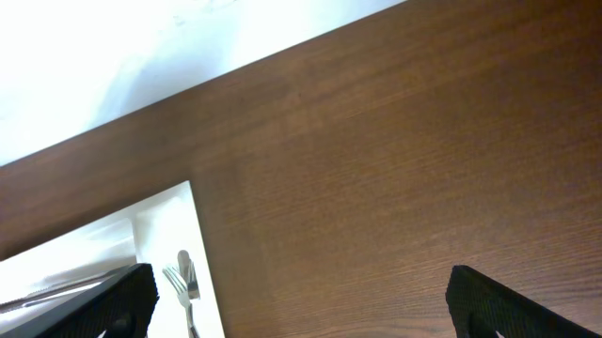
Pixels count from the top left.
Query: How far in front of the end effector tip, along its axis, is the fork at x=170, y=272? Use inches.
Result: 9.6 inches.
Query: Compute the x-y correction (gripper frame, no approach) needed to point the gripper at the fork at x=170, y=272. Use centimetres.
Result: 17.5 centimetres left, then 23.1 centimetres down.
